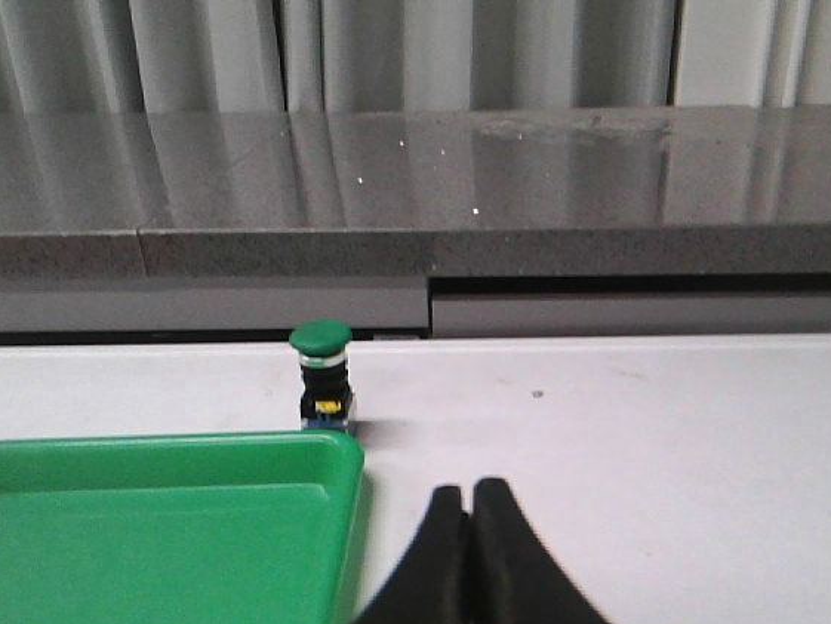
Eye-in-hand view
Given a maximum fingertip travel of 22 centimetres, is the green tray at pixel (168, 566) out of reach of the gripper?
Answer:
yes
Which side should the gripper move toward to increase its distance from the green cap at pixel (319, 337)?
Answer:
right
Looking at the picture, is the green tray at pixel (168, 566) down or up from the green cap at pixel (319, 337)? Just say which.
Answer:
down
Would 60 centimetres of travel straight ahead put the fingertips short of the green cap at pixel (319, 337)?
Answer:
no
